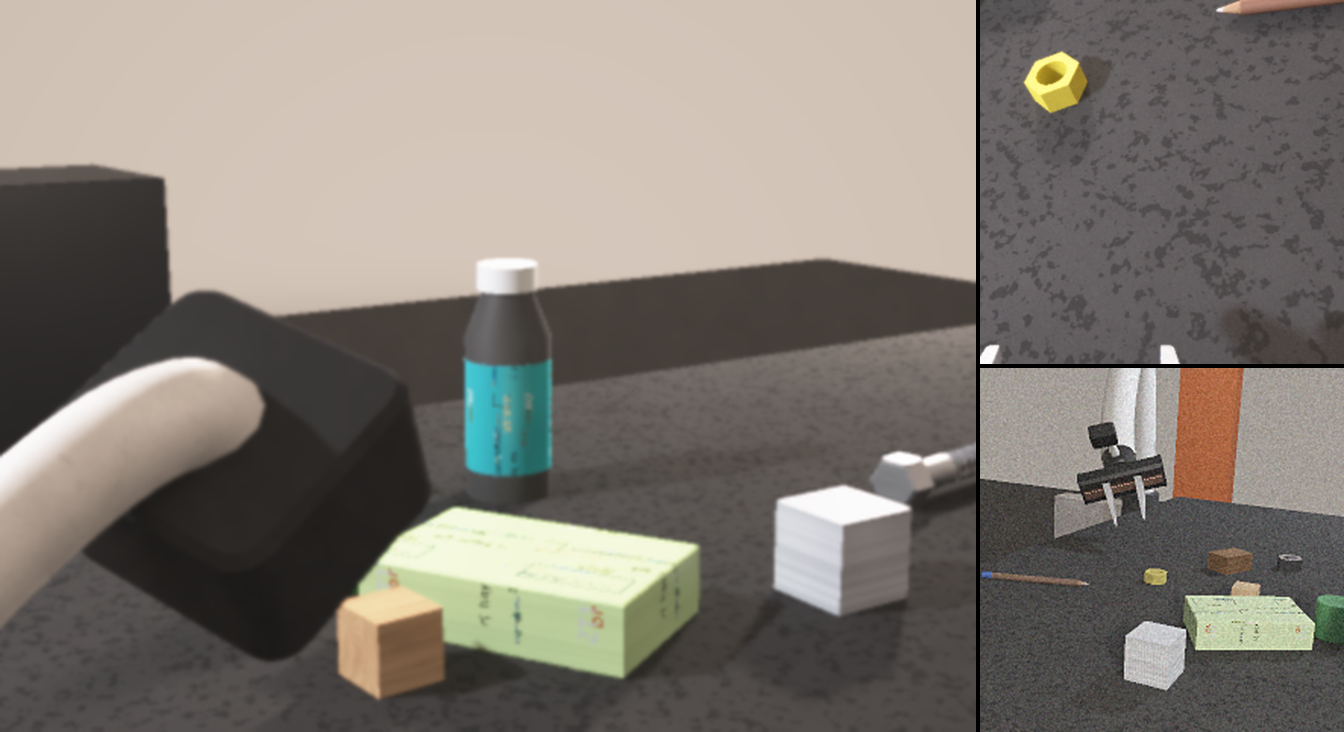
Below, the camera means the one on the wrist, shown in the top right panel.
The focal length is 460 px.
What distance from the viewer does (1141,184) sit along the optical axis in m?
0.199

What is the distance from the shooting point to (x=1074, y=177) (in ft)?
0.685

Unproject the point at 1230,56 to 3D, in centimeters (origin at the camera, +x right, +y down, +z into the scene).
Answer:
(3.3, -6.1, 23.0)

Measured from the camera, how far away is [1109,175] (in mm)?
205

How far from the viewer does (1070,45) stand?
0.262 m

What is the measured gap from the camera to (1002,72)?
26.2 cm

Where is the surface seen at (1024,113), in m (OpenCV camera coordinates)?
(-0.073, -0.036, 0.239)

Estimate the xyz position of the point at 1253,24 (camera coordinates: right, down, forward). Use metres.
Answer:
(0.045, -0.079, 0.238)

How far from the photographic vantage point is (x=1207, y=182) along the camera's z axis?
0.193 metres

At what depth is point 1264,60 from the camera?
0.223m

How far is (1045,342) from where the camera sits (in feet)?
0.553

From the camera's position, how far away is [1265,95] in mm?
212
